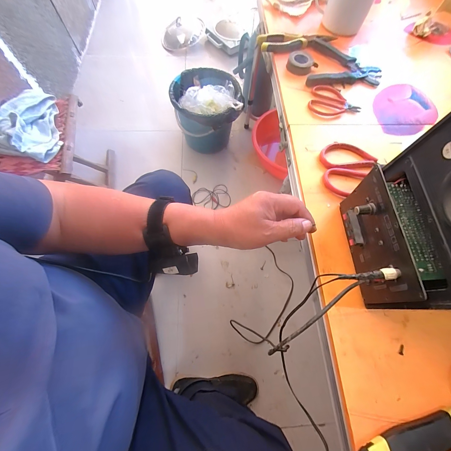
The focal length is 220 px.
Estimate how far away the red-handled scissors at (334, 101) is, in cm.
44.2
